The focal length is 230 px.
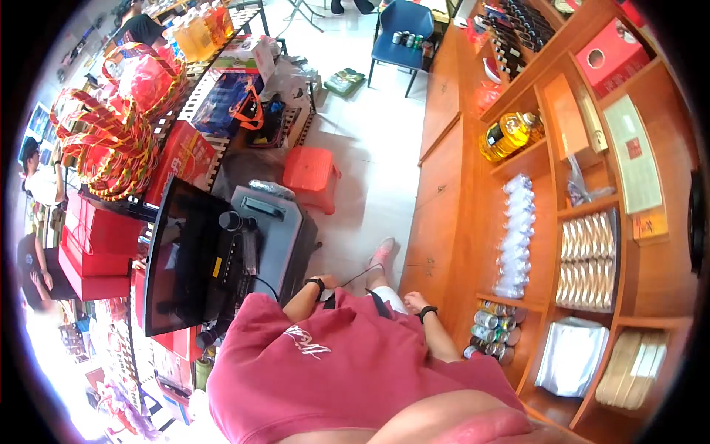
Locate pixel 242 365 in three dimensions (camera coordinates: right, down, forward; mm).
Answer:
(-143, 173, 208)

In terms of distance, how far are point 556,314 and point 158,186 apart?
1391 millimetres

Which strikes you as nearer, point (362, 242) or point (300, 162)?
point (300, 162)

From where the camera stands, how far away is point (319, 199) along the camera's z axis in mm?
1375

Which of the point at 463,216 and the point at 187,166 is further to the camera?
the point at 463,216

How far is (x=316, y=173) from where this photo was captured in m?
1.278

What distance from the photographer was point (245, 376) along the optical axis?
191 mm

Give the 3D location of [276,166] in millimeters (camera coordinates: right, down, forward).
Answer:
(-486, -326, 1224)

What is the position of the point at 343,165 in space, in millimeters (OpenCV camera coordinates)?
(-130, -444, 1702)

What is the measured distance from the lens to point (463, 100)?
103.0cm

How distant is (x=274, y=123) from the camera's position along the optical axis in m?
1.061

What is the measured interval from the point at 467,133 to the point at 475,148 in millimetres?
91

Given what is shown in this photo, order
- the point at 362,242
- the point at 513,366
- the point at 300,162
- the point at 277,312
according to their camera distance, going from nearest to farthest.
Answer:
the point at 277,312 → the point at 513,366 → the point at 300,162 → the point at 362,242

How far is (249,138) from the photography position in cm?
109.5

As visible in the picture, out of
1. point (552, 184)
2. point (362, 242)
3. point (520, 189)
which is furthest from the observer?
point (362, 242)

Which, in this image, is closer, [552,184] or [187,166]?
[552,184]

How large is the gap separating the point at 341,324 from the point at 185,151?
2.784ft

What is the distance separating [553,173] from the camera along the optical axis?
21.45 inches

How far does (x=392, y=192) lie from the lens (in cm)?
170.4

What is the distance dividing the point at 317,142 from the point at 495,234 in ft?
4.700

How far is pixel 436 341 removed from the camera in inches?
20.85

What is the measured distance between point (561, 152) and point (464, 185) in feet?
1.579

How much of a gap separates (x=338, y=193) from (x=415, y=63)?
1291mm
